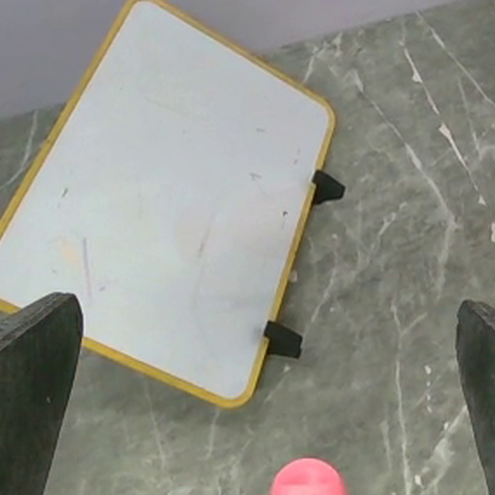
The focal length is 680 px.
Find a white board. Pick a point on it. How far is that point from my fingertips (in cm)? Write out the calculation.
Where the fingertips would meet: pixel (278, 312), depth ≈ 14.9 cm
White board: pixel (160, 205), depth ≈ 51.7 cm
Forward = object depth - fingertip depth = 51.7 - 14.9 = 36.8 cm
Right of the fingertips ≈ -8.6 cm
Down from the fingertips ≈ -3.5 cm
Distance = √(forward² + right² + down²) = √(36.8² + (-8.6)² + (-3.5)²) = 38.0 cm
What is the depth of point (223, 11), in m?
0.67
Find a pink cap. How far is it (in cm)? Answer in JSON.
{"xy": [306, 490], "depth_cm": 35.9}
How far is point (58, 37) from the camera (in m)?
0.65
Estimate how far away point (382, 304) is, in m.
0.55
